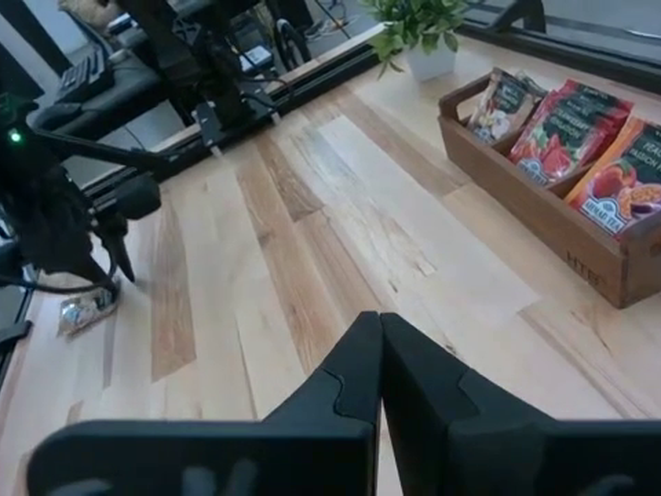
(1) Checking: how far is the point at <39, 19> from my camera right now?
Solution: 235.4 cm
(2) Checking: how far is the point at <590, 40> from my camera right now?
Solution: 51.7 cm
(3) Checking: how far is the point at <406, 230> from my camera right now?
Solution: 41.2 cm
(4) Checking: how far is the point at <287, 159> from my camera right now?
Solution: 60.5 cm
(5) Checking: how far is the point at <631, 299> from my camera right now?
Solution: 27.6 cm
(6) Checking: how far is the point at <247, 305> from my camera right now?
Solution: 42.3 cm
